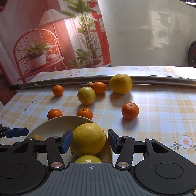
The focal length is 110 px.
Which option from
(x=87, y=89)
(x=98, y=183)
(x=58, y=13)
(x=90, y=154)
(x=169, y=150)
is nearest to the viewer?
(x=98, y=183)

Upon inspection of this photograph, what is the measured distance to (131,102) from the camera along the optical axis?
0.232 meters

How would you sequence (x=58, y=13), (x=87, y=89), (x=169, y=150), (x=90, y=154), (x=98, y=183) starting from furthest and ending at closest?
(x=58, y=13)
(x=87, y=89)
(x=90, y=154)
(x=169, y=150)
(x=98, y=183)

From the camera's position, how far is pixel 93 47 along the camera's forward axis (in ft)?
3.441

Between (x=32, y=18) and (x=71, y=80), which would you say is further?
(x=32, y=18)

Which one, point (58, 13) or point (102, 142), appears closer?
point (102, 142)

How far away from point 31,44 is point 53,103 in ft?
2.445

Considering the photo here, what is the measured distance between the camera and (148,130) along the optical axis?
0.202 metres

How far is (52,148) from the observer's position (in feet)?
0.242

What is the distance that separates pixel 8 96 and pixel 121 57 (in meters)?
1.334

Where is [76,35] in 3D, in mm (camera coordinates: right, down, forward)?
(-190, -582, 905)

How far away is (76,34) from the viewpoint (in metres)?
0.904

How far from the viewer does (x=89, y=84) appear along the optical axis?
333 mm

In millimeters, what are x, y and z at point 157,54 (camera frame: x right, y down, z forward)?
(747, -552, 1194)

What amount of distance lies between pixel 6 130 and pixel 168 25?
1.556 metres

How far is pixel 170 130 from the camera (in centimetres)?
18.7

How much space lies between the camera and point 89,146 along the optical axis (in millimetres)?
138

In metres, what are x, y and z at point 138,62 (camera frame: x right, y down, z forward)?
(0.524, -0.461, 1.328)

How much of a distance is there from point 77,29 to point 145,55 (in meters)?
0.865

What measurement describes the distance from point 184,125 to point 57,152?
0.246 meters

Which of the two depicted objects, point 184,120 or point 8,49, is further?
point 8,49

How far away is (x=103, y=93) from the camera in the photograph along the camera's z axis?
12.81 inches

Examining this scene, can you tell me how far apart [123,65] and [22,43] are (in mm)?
1183
